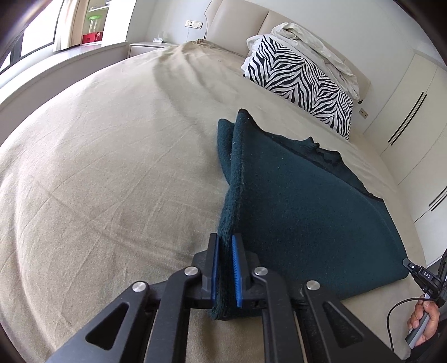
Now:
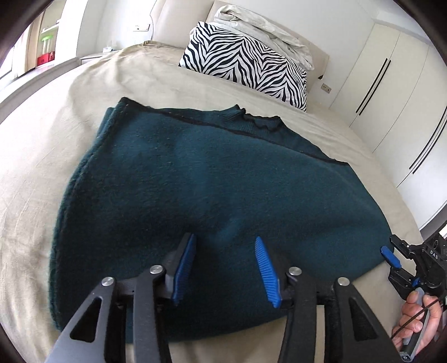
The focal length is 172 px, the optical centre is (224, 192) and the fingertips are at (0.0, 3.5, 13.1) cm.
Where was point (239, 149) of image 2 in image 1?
[323, 180]
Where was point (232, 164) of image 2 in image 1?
[324, 191]
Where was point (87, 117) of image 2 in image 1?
[194, 119]
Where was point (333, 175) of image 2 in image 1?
[372, 208]
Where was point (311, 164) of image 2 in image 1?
[360, 198]
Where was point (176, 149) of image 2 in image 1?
[290, 171]
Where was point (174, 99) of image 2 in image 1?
[262, 120]
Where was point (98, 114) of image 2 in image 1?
[203, 119]
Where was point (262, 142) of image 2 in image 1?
[332, 175]
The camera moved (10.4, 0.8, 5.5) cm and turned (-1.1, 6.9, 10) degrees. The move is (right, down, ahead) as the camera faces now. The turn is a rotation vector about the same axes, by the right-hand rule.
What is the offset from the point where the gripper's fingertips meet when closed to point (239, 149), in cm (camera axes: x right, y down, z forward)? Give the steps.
Same point in image 1: (323, 180)
Lens distortion: too large to triangulate
Depth by eye ≈ 19.9 cm
Right of the camera = (x - centre x) * depth / focal length = (239 - 224) * 19.9 / 172 = 1.7 cm
Down from the camera = (y - centre y) * depth / focal length = (149 - 192) * 19.9 / 172 = -5.0 cm
From the fingertips = (right, down, depth) - fingertips = (1.7, -5.0, 19.9) - (0.0, 3.5, 13.1) = (1.7, -8.5, 6.8) cm
Would closing now pinch that exact spot? no
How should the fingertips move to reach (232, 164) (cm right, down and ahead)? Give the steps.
Same point in image 1: (324, 191)
Lens distortion: too large to triangulate
Depth by eye ≈ 17.6 cm
Right of the camera = (x - centre x) * depth / focal length = (232 - 224) * 17.6 / 172 = 0.8 cm
Down from the camera = (y - centre y) * depth / focal length = (164 - 192) * 17.6 / 172 = -2.9 cm
From the fingertips = (right, down, depth) - fingertips = (0.8, -2.9, 17.6) - (0.0, 3.5, 13.1) = (0.8, -6.4, 4.5) cm
Would closing now pinch that exact spot? no
